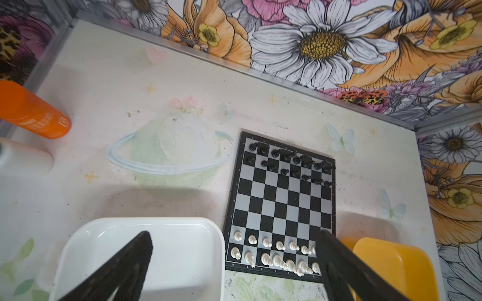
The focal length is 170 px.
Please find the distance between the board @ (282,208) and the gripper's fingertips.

Roughly 34.2 cm.

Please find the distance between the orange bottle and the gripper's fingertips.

Roughly 37.9 cm.

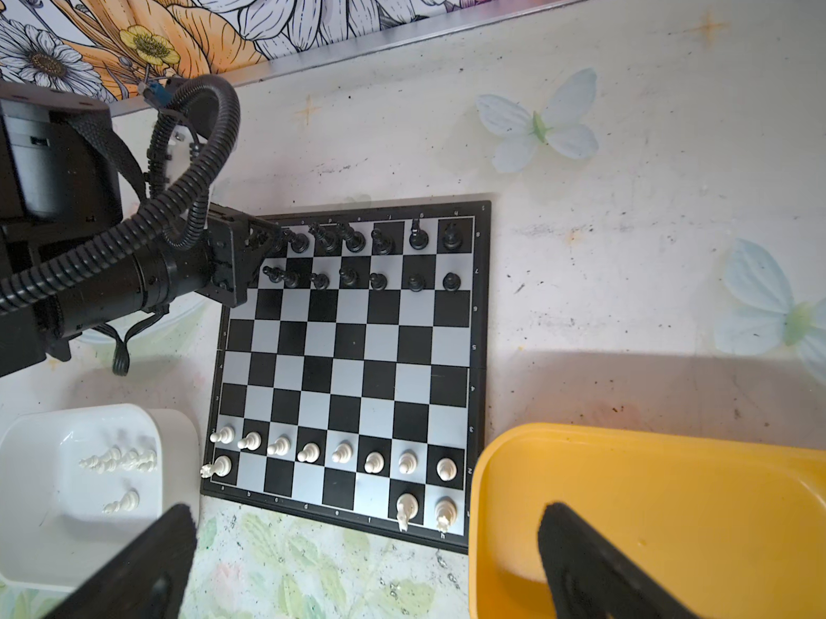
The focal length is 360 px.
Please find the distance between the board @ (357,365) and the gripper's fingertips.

Roughly 24.6 cm.

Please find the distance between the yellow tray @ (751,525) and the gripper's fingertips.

Roughly 32.4 cm.

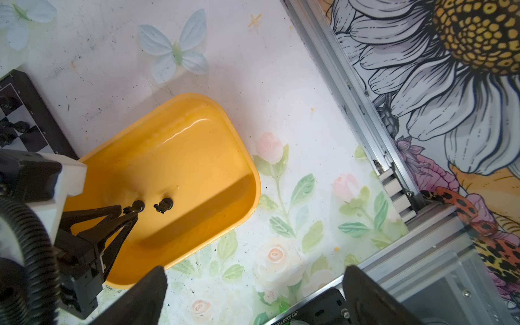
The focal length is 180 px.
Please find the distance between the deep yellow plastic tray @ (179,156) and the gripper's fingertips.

Roughly 23.2 cm.

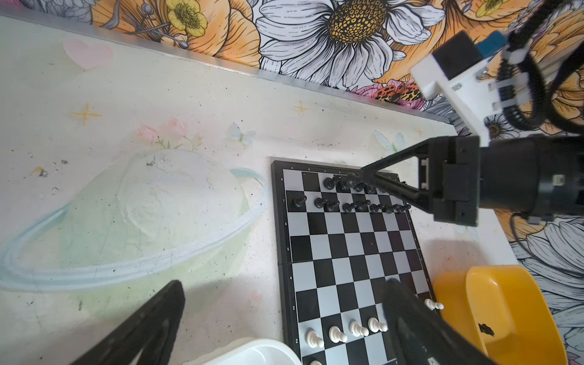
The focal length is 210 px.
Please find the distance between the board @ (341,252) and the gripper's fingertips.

Roughly 24.1 cm.

